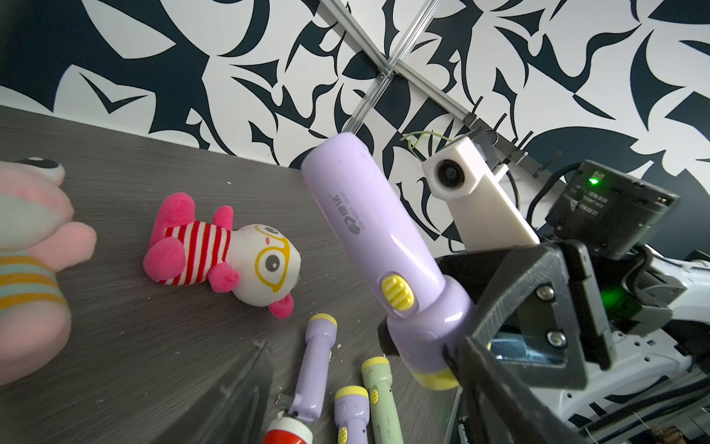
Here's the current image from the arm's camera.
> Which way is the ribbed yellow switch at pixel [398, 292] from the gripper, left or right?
The answer is right.
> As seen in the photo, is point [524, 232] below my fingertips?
No.
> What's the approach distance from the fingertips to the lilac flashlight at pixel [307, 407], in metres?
Approx. 0.095 metres.
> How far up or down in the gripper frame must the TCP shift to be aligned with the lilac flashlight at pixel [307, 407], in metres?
It's 0.222 metres down.
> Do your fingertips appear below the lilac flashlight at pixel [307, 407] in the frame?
No.
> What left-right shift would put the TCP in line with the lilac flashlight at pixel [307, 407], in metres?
0.062 metres left.
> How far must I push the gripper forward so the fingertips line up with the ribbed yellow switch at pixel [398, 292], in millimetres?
21 millimetres or so.
